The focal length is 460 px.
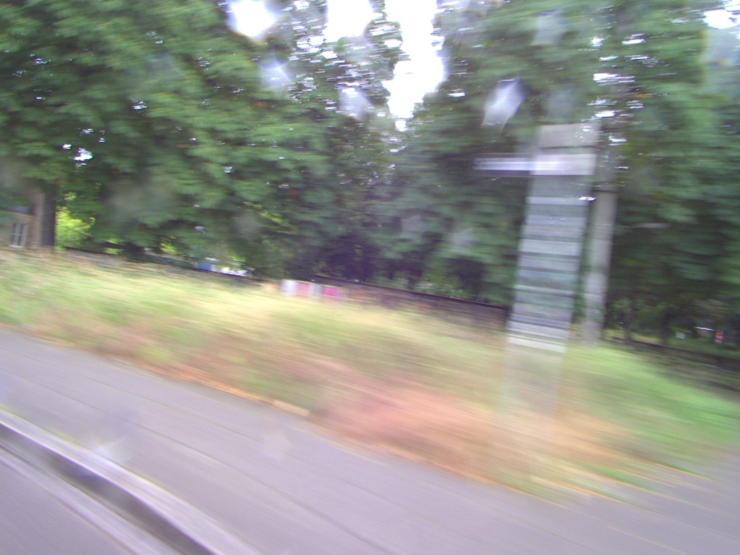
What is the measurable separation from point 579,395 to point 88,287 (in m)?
7.87

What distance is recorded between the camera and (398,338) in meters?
5.70

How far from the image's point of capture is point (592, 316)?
498 inches

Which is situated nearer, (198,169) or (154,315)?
(154,315)

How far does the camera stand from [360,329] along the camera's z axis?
5.73 meters

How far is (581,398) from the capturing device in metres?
5.96

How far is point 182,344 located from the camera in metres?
6.25

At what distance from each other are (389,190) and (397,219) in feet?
3.02

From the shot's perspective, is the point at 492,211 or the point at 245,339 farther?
the point at 492,211

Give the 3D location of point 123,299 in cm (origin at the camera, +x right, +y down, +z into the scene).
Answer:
(-357, 30, 666)

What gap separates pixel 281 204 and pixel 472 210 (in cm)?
733

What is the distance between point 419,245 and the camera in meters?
12.5

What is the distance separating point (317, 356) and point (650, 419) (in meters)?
4.21

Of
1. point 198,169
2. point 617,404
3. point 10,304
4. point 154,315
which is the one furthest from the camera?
point 198,169

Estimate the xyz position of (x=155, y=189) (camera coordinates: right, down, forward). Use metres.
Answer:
(-6.15, -2.42, 13.20)

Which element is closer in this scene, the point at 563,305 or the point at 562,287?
the point at 563,305

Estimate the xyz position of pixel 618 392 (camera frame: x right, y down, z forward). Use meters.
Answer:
(3.10, 1.38, 5.63)

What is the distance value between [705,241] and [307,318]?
14858 millimetres

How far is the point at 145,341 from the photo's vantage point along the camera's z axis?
6.09 m

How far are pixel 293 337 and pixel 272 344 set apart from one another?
34 cm

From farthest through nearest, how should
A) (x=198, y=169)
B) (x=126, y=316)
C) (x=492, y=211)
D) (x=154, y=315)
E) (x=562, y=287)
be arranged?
1. (x=562, y=287)
2. (x=198, y=169)
3. (x=492, y=211)
4. (x=126, y=316)
5. (x=154, y=315)

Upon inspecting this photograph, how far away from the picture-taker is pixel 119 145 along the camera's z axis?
12104 millimetres

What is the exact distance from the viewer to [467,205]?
12.3 m
